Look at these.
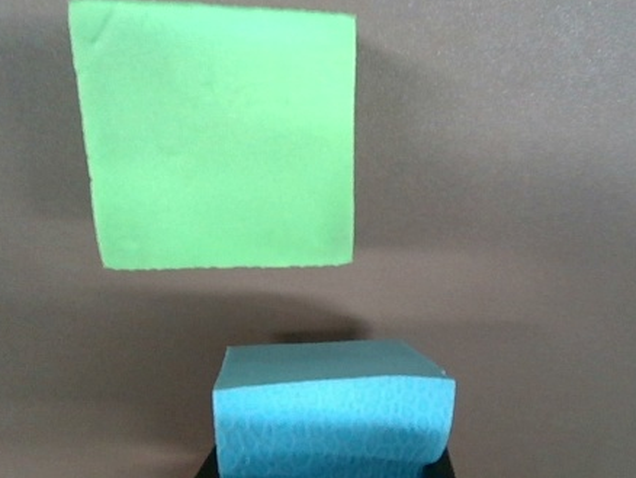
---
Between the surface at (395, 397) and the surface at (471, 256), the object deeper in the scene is the surface at (471, 256).
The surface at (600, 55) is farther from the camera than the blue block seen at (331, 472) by 6 cm.
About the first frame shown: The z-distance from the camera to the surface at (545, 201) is 20 cm.
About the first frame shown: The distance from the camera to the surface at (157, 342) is 20 cm.
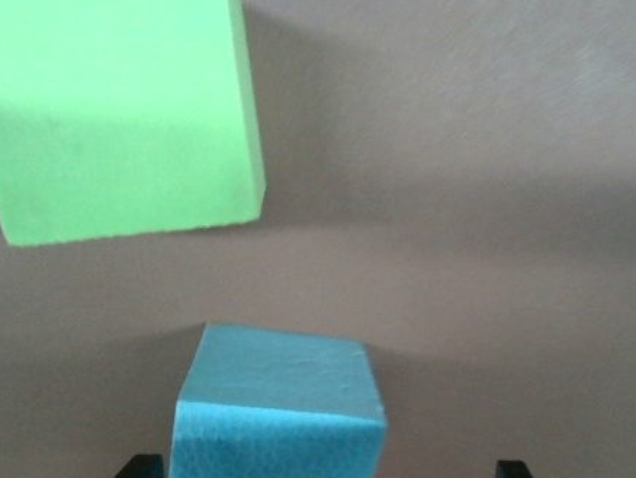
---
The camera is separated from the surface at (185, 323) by 21 cm.
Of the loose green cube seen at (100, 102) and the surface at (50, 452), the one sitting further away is the surface at (50, 452).
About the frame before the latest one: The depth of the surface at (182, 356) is 21 cm.
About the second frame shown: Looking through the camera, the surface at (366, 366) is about 19 cm away.
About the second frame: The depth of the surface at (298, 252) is 20 cm.
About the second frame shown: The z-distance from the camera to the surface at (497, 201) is 20 cm.
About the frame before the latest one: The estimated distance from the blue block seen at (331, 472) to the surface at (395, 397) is 2 cm.
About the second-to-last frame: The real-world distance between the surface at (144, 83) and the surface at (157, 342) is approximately 11 cm.
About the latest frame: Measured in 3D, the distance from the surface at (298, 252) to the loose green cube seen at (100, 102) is 9 cm.
